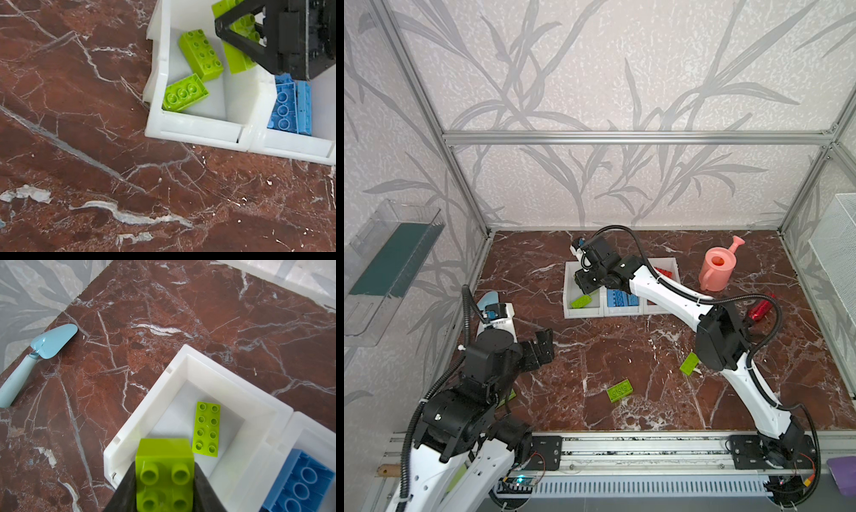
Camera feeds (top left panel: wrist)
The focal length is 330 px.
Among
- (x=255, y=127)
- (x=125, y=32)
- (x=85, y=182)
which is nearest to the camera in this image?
(x=85, y=182)

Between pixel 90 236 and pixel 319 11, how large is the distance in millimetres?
264

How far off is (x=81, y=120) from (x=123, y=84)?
2.69 inches

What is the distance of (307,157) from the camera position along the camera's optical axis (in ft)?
1.29

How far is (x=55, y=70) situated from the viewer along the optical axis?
1.228ft

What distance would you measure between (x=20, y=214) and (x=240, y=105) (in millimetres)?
255

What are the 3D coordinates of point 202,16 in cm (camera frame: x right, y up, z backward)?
(4.5, 13.6, -43.4)

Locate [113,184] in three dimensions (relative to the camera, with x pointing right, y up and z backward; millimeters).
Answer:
(-56, -56, -342)

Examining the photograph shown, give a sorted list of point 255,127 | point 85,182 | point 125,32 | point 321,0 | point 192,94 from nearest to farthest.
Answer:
point 321,0
point 85,182
point 255,127
point 192,94
point 125,32

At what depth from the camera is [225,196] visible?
0.38 m

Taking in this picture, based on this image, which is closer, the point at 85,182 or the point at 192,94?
the point at 85,182

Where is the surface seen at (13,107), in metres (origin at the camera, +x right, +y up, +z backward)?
(-0.162, 0.018, -0.343)

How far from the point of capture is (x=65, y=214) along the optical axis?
317 millimetres

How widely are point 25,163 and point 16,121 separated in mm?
43

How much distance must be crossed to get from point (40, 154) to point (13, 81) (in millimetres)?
85

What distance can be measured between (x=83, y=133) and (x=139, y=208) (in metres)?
0.10

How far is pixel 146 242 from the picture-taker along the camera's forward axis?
1.078ft

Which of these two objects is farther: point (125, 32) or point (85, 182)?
point (125, 32)

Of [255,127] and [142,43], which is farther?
[142,43]

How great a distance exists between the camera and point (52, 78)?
370 millimetres

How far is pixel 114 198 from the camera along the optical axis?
1.104ft

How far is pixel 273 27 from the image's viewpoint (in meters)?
0.24

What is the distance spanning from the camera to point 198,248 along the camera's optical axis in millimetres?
342
